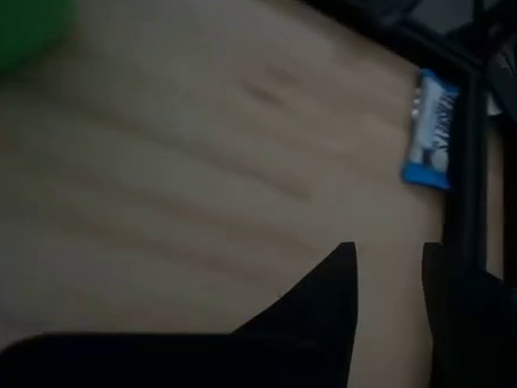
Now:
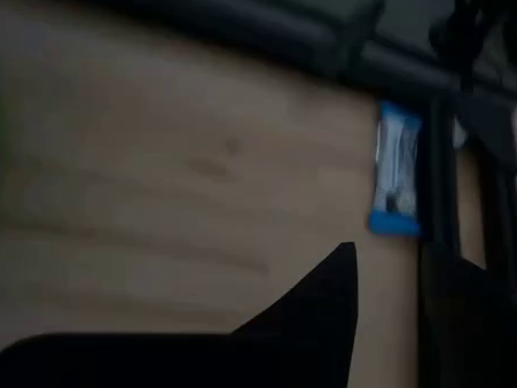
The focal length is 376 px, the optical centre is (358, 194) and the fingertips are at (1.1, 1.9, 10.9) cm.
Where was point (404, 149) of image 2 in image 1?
[441, 114]
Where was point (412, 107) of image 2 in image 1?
[450, 79]
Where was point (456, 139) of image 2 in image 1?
[490, 114]
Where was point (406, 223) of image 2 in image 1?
[438, 178]
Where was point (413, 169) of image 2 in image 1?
[448, 133]
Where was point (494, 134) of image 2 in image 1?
out of view
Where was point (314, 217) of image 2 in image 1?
[352, 158]
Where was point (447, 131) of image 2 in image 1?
[482, 105]
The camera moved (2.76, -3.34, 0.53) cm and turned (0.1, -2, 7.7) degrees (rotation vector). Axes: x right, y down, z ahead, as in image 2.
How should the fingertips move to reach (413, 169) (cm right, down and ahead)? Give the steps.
Match in image 1: (448, 133)
Lens distortion: small
With the camera's turn undone = (448, 133) rotated by (-0.1, 2, -7.7) degrees = (453, 121)
Parallax in y = 121 - 169 = -48 px
Pixels from centre = 121 - 194 = -73 px
Depth = (focal length * move down - pixels from centre * move ahead) / parallax = (376 * (-3.34) - (-73) * 0.53) / (-48) = (-1255.84 - (-38.69)) / (-48) = -1217.15 / (-48) = 25.4 cm
Right of the camera = (x - centre x) * depth / focal length = (413 - 358) * 25.4 / 376 = 3.7 cm
Down from the camera = (y - centre y) * depth / focal length = (169 - 194) * 25.4 / 376 = -1.7 cm
Offset = (right, down, depth) - fingertips = (3.7, -1.7, 25.4) - (1.1, 1.9, 10.9) = (2.6, -3.6, 14.5) cm
Between the fingers? no
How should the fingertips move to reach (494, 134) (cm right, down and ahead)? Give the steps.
Match in image 1: out of view, so can't triangulate
Depth: about 27.2 cm
Right of the camera = (x - centre x) * depth / focal length = (494 - 358) * 27.2 / 376 = 9.8 cm
Down from the camera = (y - centre y) * depth / focal length = (134 - 194) * 27.2 / 376 = -4.3 cm
Offset = (right, down, depth) - fingertips = (9.8, -4.3, 27.2) - (1.1, 1.9, 10.9) = (8.7, -6.2, 16.3) cm
Between the fingers? no
